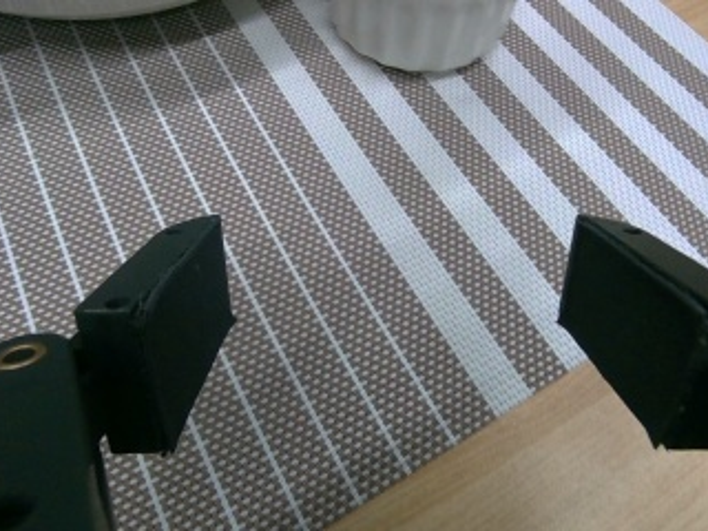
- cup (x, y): column 419, row 29
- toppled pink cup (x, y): not in view
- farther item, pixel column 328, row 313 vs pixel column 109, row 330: pixel column 328, row 313
